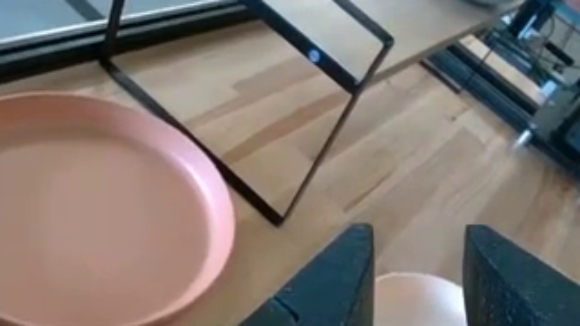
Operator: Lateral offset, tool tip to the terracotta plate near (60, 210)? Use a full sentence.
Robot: Lining my fingers up with the terracotta plate near (60, 210) takes a sideways move of 206 millimetres left.
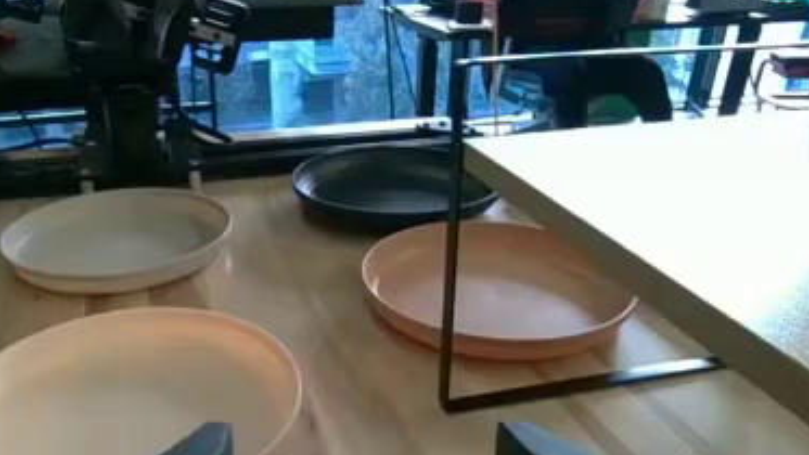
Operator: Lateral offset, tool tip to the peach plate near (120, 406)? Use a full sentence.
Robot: Lining my fingers up with the peach plate near (120, 406) takes a sideways move of 117 millimetres left.
